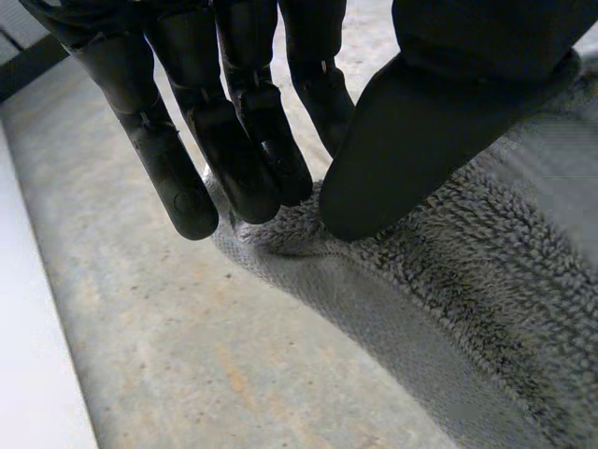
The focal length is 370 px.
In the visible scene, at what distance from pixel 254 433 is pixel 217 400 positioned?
0.243ft

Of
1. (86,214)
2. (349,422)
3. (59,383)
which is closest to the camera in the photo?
(349,422)

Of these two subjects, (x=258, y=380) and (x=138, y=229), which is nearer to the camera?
(x=258, y=380)

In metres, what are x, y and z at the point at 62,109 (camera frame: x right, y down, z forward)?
(-0.731, -0.362, 1.117)

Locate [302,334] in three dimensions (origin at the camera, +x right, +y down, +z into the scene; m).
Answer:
(0.004, 0.157, 0.540)

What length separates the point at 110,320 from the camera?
2.183 ft

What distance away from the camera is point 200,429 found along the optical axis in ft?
1.694

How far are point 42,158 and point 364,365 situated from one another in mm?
1037

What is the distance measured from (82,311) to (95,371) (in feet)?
0.443

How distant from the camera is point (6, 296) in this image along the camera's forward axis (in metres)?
0.703

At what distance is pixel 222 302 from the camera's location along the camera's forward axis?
1.996 feet

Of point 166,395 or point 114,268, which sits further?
point 114,268

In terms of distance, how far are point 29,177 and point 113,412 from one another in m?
0.750

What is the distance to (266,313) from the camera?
22.59 inches

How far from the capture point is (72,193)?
0.904 metres

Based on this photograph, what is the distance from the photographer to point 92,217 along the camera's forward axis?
0.832 meters

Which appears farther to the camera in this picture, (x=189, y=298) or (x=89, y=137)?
(x=89, y=137)

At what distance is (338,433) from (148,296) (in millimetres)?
406

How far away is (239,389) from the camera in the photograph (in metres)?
0.527

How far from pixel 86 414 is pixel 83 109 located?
0.870m

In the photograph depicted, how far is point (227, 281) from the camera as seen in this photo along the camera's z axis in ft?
2.056

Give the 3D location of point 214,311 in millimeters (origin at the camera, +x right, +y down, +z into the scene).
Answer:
(-141, 139, 604)

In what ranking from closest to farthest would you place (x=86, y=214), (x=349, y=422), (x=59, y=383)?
(x=349, y=422) < (x=59, y=383) < (x=86, y=214)
